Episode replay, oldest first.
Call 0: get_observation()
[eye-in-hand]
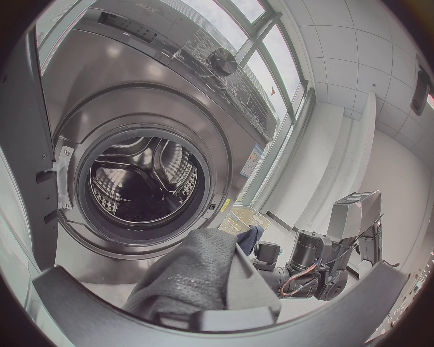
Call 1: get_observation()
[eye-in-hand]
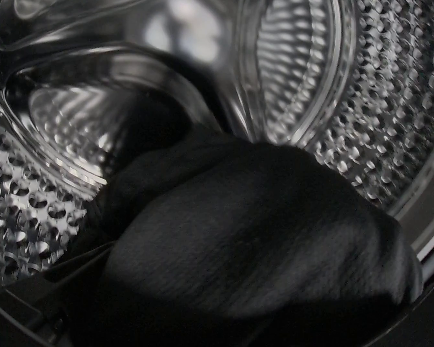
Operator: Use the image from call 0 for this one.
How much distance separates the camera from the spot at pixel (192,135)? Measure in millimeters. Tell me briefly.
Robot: Somewhere near 239 millimeters.
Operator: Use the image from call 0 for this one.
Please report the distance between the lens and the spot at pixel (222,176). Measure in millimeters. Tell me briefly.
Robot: About 341 millimeters.
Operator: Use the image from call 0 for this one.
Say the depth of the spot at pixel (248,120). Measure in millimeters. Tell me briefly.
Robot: Maybe 292 millimeters.
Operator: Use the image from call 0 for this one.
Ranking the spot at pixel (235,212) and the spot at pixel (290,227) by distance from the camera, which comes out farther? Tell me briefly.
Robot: I'd go with the spot at pixel (290,227).
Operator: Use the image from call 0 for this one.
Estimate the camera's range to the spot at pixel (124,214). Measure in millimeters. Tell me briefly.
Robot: About 311 millimeters from the camera.
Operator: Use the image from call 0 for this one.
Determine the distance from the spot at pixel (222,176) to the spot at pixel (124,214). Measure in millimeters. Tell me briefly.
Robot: Around 346 millimeters, point to point.
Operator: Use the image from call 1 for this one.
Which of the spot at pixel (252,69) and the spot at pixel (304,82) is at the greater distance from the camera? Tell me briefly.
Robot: Looks like the spot at pixel (304,82).
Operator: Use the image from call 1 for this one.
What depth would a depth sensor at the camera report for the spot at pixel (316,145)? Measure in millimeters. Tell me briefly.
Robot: About 255 millimeters.
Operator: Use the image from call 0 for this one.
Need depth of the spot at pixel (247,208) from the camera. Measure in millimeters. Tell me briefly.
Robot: It's 978 millimeters away.
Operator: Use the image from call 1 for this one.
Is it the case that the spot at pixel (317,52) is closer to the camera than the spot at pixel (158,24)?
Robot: No
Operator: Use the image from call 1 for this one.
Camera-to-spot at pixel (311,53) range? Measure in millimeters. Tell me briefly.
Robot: Depth: 186 millimeters.
